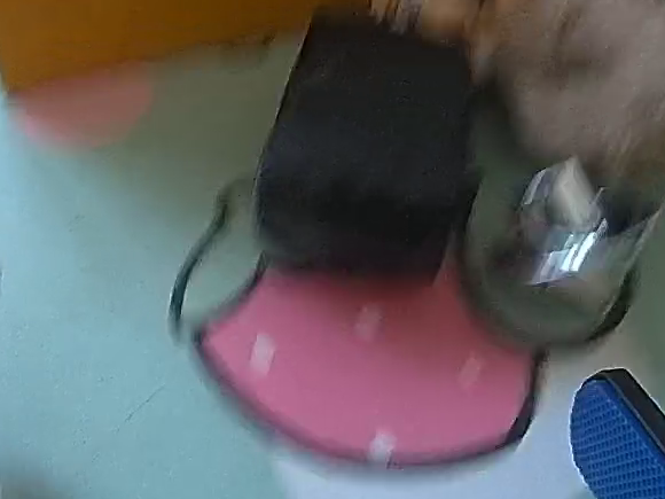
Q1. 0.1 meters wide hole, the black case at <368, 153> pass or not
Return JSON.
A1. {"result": true}

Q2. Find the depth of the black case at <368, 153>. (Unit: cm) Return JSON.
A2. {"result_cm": 14.5}

